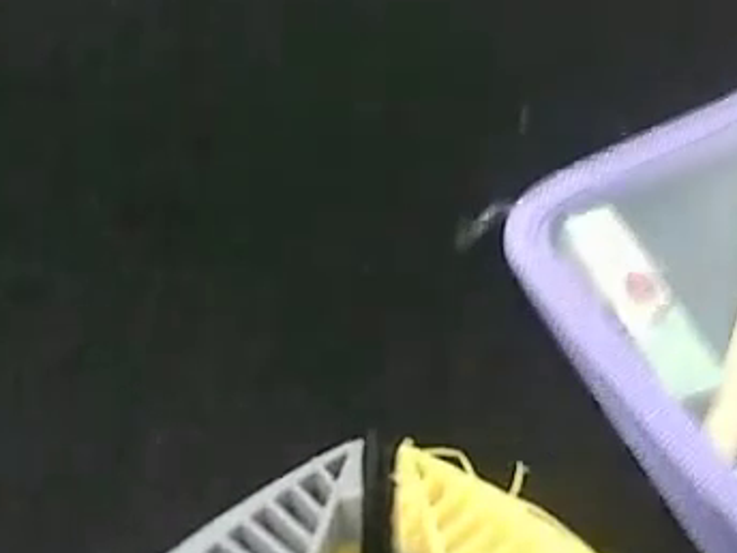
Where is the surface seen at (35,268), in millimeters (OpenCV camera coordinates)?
(-88, -2, 266)

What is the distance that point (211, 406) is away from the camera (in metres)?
0.250

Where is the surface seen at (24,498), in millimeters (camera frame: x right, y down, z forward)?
(-80, 51, 236)

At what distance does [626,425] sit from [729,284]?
59 millimetres

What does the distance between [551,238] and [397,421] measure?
7.3 cm

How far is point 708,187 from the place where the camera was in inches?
11.68

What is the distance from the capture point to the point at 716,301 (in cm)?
27.6

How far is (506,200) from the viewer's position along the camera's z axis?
289mm

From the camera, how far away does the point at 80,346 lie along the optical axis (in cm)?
25.6

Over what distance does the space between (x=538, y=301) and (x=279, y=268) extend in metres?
0.073

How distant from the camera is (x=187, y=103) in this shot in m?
0.298

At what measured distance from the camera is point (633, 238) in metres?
0.285

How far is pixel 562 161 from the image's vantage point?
29.9cm

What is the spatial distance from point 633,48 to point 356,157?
10.9 centimetres

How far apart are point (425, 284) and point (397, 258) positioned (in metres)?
0.011

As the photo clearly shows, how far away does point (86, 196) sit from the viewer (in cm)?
27.8

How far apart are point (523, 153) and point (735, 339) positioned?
0.274 ft

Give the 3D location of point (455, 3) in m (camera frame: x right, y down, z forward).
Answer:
(0.030, -0.094, 0.329)
